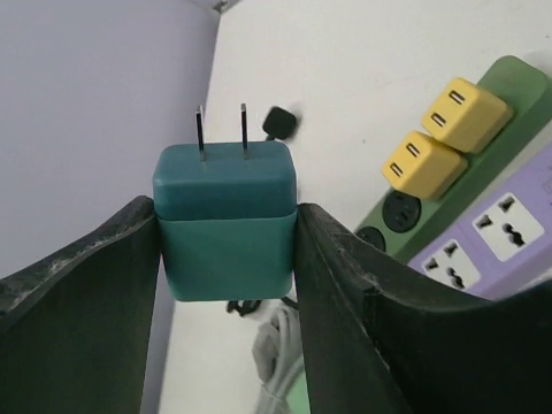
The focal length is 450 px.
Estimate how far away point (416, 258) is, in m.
0.335
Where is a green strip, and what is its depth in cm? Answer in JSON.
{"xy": [535, 97], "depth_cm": 29.2}
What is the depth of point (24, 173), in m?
0.675
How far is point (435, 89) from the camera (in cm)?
39.3
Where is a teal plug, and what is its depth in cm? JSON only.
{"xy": [223, 194], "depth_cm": 12.3}
